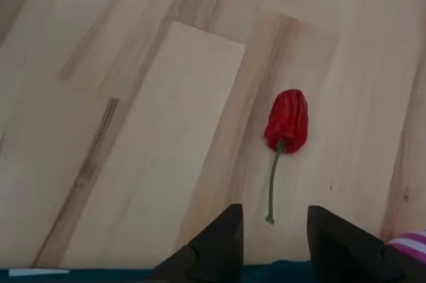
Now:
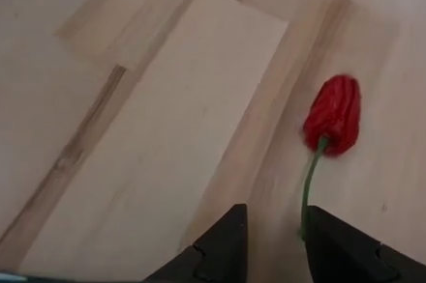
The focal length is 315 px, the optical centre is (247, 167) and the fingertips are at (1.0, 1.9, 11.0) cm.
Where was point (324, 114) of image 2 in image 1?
[279, 123]
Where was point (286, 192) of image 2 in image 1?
[256, 185]
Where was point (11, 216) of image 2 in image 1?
[48, 227]
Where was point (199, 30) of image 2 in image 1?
[174, 60]
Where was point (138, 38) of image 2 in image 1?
[125, 72]
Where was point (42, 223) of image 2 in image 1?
[72, 229]
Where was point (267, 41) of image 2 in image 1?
[230, 63]
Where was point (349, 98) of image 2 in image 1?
[296, 109]
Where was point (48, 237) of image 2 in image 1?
[80, 239]
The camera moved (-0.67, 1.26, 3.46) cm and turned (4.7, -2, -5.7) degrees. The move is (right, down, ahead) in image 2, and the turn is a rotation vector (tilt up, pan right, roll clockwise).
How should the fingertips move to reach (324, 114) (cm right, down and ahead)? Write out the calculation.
In image 1: (279, 123)
Lens distortion: small
Without the rotation = (279, 123) rotated by (-4.7, 2, 5.7) degrees = (293, 153)
Disparity in y = 153 - 114 = 39 px
Pixels from centre = 153 - 167 = -14 px
Depth = (focal length · move down - pixels from centre · move ahead) / disparity = (315 · 1.26 - (-14) · 3.46) / 39 = (396.9 - (-48.44)) / 39 = 445.34 / 39 = 11.4 cm
Right of the camera = (x - centre x) · depth / focal length = (324 - 247) · 11.4 / 315 = 2.8 cm
Down from the camera = (y - centre y) · depth / focal length = (114 - 167) · 11.4 / 315 = -1.9 cm
Offset = (right, down, depth) - fingertips = (2.8, -1.9, 11.4) - (1.0, 1.9, 11.0) = (1.8, -3.8, 0.4) cm
Would the fingertips close on that exact spot? no
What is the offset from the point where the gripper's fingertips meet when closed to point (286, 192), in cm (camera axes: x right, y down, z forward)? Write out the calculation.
In image 1: (256, 185)
Lens distortion: small
Without the rotation = (256, 185) rotated by (-4.7, 2, 5.7) degrees = (264, 212)
Disparity in x = 264 - 286 = -22 px
Pixels from centre = 264 - 247 = 17 px
Depth = (focal length · move right - pixels from centre · move ahead) / disparity = (315 · (-0.67) - 17 · 3.46) / (-22) = (-211.05 - 58.82) / (-22) = -269.87 / (-22) = 12.3 cm
Right of the camera = (x - centre x) · depth / focal length = (286 - 247) · 12.3 / 315 = 1.5 cm
Down from the camera = (y - centre y) · depth / focal length = (192 - 167) · 12.3 / 315 = 1.0 cm
Offset = (right, down, depth) - fingertips = (1.5, 1.0, 12.3) - (1.0, 1.9, 11.0) = (0.5, -0.9, 1.3) cm
Would the fingertips close on that exact spot? no
